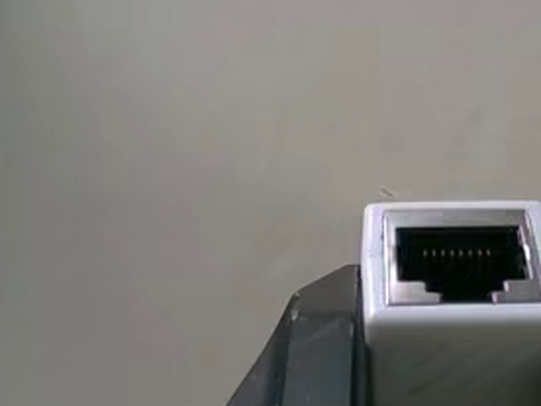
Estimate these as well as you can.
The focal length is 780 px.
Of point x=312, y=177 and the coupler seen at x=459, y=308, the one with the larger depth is point x=312, y=177.
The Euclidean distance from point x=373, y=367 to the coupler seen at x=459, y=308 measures 1.1 cm.
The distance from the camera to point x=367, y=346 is 7.5 cm.
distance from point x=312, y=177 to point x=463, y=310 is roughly 5.2 cm
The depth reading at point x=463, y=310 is 7.3 cm.
